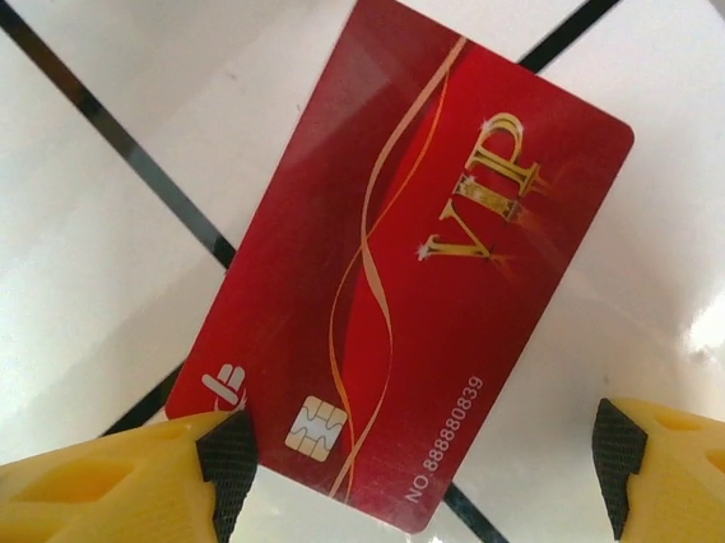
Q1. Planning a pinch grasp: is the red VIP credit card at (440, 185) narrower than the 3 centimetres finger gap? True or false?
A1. false

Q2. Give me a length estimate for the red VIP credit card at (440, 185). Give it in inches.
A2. 3.4 inches

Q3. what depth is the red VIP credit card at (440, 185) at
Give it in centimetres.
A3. 8.9 centimetres

